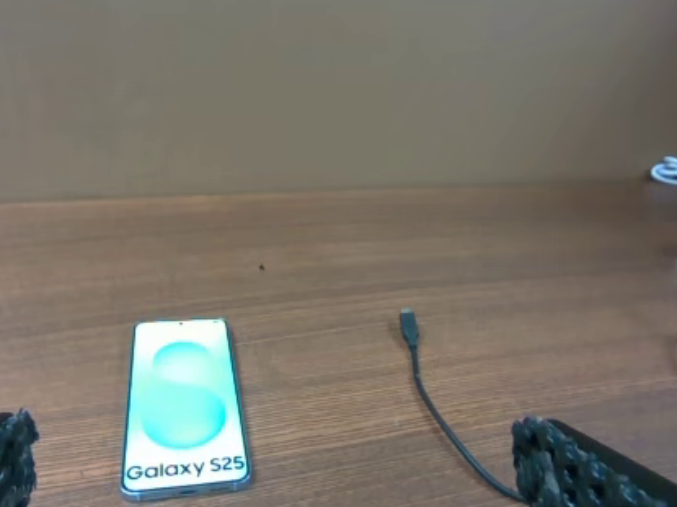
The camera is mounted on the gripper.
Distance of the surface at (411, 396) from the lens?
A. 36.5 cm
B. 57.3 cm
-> A
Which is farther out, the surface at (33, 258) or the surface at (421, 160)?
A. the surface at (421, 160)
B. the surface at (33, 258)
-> A
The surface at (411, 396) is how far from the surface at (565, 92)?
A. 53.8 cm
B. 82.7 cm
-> A
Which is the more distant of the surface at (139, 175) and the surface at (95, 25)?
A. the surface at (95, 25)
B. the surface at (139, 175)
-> B
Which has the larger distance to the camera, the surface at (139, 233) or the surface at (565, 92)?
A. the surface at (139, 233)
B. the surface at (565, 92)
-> B
